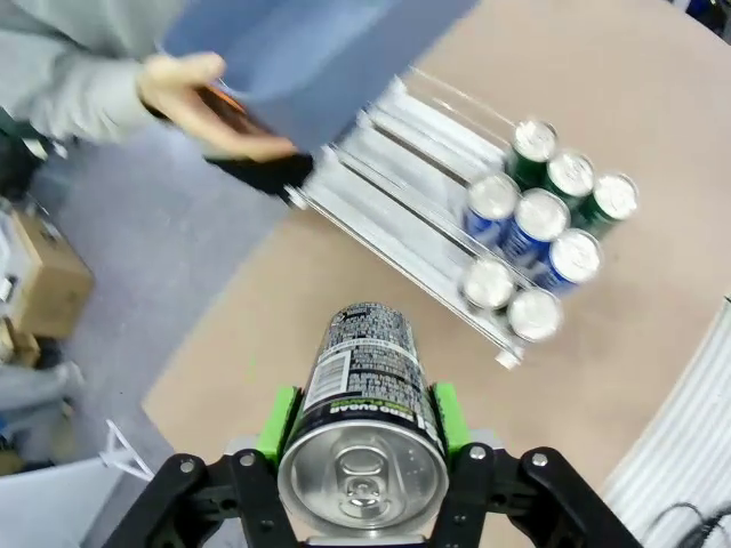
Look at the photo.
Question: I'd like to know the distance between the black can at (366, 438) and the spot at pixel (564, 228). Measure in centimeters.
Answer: I get 34.0 cm.

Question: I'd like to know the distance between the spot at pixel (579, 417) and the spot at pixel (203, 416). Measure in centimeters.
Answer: I get 52.8 cm.

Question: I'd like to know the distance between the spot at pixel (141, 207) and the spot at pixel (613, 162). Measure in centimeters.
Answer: I get 192.3 cm.

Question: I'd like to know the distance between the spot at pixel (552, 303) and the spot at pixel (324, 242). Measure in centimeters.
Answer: I get 31.6 cm.

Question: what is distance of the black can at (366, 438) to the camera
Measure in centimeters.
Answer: 10.1 cm from the camera.

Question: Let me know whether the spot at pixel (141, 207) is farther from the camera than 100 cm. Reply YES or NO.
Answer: YES.

